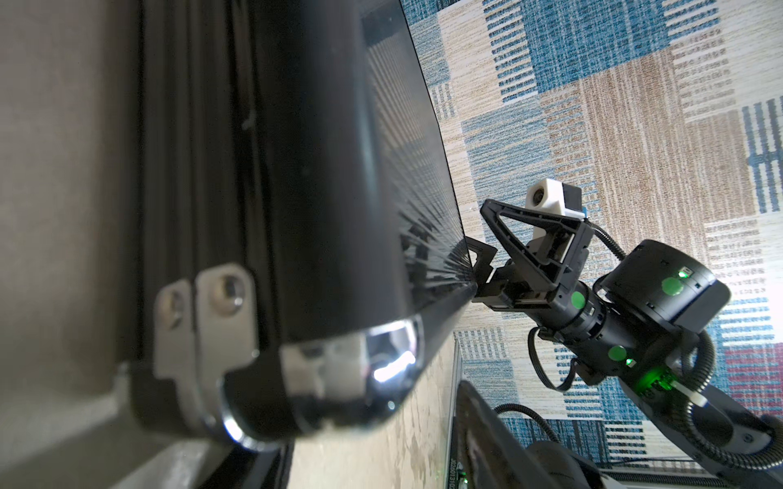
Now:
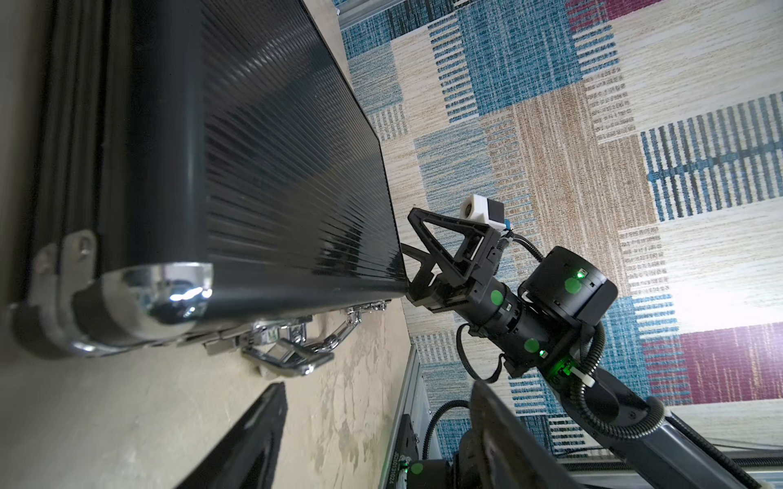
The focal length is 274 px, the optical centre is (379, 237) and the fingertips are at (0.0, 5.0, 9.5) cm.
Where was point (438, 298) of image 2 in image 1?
[506, 298]
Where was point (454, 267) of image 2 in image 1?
[539, 270]
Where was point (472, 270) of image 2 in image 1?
[562, 275]
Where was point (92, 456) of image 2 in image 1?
out of view
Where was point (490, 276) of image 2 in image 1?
[576, 278]
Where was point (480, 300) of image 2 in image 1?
[565, 307]
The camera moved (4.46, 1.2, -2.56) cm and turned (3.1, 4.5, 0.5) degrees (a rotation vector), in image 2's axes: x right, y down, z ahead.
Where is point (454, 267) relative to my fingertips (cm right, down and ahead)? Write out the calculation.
In image 1: (539, 270)
Lens distortion: small
Corrected for the turn = (539, 270) rotated by (-3.1, -4.5, -0.5) degrees = (513, 282)
Disparity in x = 513 - 454 = 59 px
Pixels from centre = 513 - 379 = 134 px
Depth = (focal length * move right - pixels from centre * move ahead) / disparity = (274 * 4.46 - 134 * (-2.56)) / 59 = (1222.04 - (-343.04)) / 59 = 1565.08 / 59 = 26.5 cm
Right of the camera: about 7.3 cm
Down from the camera: about 2.7 cm
From the fingertips = (right, down, depth) - fingertips = (7.3, 2.7, 26.5) - (0.0, 5.0, 9.5) = (7.3, -2.3, 17.0) cm
Between the fingers? no
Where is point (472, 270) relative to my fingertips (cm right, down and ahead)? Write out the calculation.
In image 1: (562, 275)
Lens distortion: small
Corrected for the turn = (562, 275) rotated by (-3.1, -4.5, -0.5) degrees = (534, 287)
Disparity in x = 534 - 472 = 62 px
Pixels from centre = 534 - 379 = 155 px
Depth = (focal length * move right - pixels from centre * move ahead) / disparity = (274 * 4.46 - 155 * (-2.56)) / 62 = (1222.04 - (-396.8)) / 62 = 1618.84 / 62 = 26.1 cm
Right of the camera = (x - centre x) * depth / focal length = (472 - 379) * 26.1 / 274 = 8.9 cm
Down from the camera = (y - centre y) * depth / focal length = (270 - 237) * 26.1 / 274 = 3.1 cm
From the fingertips = (right, down, depth) - fingertips = (8.9, 3.1, 26.1) - (0.0, 5.0, 9.5) = (8.9, -1.9, 16.6) cm
Between the fingers? no
